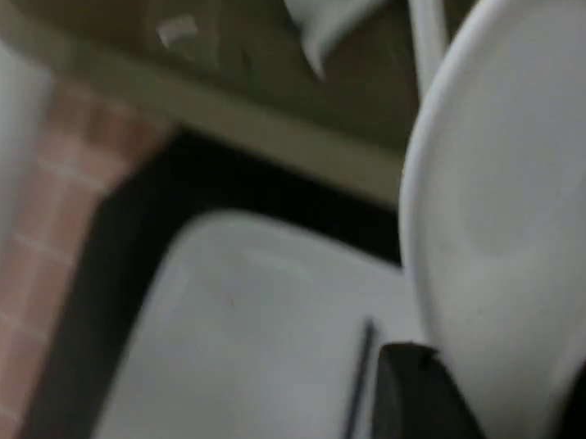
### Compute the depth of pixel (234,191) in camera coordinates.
roughly 33.1cm

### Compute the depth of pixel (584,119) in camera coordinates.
roughly 10.0cm

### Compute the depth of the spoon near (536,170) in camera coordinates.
roughly 10.4cm

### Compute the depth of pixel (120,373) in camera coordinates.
roughly 34.1cm

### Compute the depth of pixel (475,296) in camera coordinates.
roughly 11.4cm

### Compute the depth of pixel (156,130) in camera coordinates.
roughly 34.4cm

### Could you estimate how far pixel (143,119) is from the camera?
roughly 34.7cm

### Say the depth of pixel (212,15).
roughly 33.7cm

